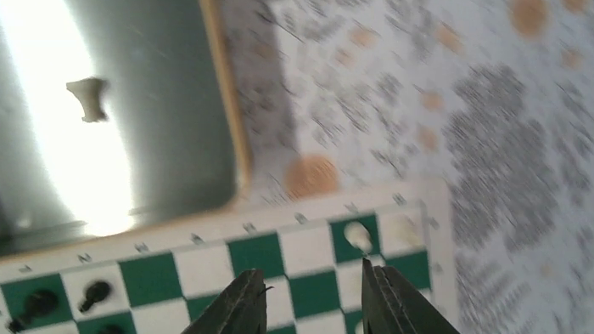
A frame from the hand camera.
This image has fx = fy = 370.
Q1. Would a move to the left bring the gripper in line with the board located at 166,266?
A) No
B) Yes
A1. B)

Q2. Is the board located at 166,266 still farther away than 0.071 metres along the line the tool tip is pointing?
A) No
B) Yes
A2. B)

